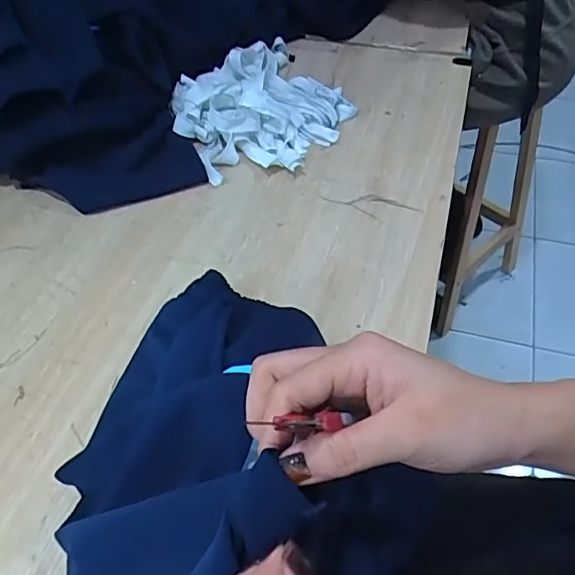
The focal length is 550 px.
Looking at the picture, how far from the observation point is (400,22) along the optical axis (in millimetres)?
804

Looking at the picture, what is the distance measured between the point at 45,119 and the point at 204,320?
12.10 inches

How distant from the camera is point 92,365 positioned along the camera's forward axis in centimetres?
46.3

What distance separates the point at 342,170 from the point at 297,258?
5.43 inches

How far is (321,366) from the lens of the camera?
0.253 meters

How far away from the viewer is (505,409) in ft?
0.828

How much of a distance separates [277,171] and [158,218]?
14.1 cm

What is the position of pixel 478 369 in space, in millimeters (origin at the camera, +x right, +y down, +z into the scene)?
(477, 205, 1379)

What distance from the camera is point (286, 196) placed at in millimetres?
587

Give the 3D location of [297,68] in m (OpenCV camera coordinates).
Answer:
(0.014, -0.300, 0.753)

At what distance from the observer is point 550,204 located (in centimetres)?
160.3

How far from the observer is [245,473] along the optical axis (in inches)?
11.12

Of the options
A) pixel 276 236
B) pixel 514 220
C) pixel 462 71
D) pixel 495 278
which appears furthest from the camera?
pixel 495 278

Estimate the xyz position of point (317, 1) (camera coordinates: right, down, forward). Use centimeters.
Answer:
(4.8, -44.7, 86.2)

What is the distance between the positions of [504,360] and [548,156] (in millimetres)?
777

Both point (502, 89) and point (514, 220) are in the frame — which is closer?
point (502, 89)

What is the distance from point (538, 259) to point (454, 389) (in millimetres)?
1426

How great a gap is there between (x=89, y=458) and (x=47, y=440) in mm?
83

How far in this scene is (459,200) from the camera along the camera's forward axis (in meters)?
1.191

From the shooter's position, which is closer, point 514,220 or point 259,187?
point 259,187

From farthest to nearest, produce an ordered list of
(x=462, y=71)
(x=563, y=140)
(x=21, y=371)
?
(x=563, y=140), (x=462, y=71), (x=21, y=371)

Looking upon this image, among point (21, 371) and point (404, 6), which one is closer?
point (21, 371)

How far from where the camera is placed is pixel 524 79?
2.806 ft
